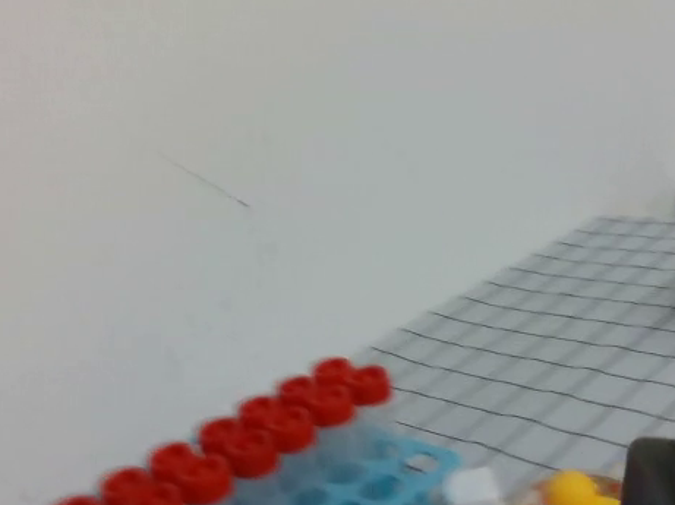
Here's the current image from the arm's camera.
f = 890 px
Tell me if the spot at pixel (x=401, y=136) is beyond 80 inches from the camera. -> no
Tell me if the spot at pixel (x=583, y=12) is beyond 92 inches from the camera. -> no
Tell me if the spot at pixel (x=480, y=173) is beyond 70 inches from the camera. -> no
